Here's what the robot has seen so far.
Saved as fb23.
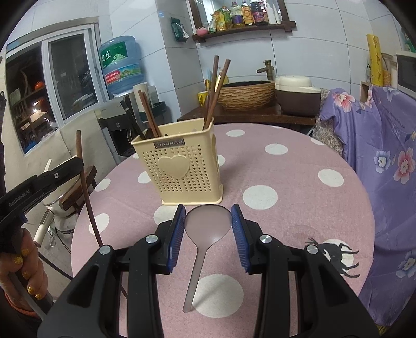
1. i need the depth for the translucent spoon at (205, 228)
11.5 centimetres.
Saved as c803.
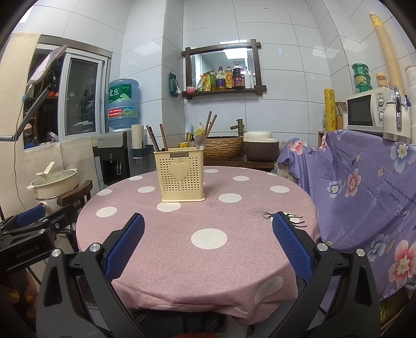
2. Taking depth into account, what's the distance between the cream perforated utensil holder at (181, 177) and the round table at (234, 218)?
18.8 centimetres.
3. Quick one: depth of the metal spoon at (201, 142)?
44.1 centimetres.
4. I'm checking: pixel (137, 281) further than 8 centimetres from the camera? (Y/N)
Y.
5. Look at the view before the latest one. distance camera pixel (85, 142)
83.9 centimetres.
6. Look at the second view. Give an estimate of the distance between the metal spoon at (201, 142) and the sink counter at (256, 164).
61.5 centimetres.
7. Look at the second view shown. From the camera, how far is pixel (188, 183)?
45.7 centimetres.
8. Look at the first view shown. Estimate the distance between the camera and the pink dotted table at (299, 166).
35.2 centimetres.
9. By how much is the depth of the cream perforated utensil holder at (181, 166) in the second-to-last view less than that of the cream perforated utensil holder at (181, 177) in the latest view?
18.3 centimetres.
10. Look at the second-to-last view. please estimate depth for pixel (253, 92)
72.2 centimetres.
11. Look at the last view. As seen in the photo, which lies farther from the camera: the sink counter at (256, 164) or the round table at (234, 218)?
The sink counter.
